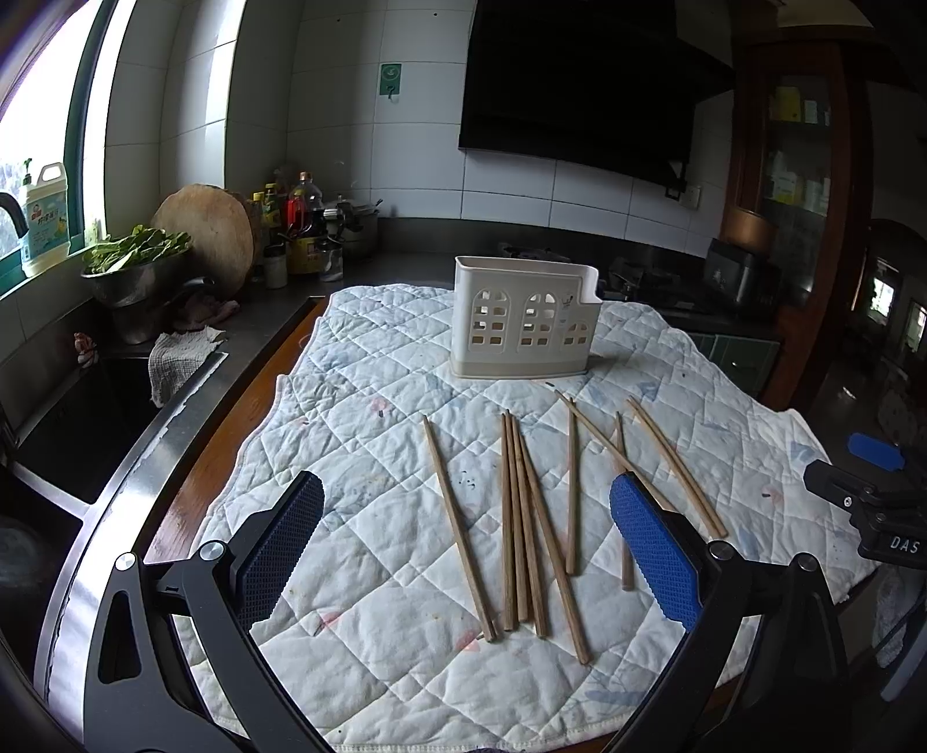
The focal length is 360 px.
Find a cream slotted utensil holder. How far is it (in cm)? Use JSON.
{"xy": [524, 319], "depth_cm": 43.5}
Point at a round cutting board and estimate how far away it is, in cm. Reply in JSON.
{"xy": [206, 231], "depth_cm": 61.1}
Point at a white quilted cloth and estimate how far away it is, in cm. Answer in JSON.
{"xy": [377, 439], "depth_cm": 35.5}
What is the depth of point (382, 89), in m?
0.939
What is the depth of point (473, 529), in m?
0.270
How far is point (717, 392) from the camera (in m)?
0.487
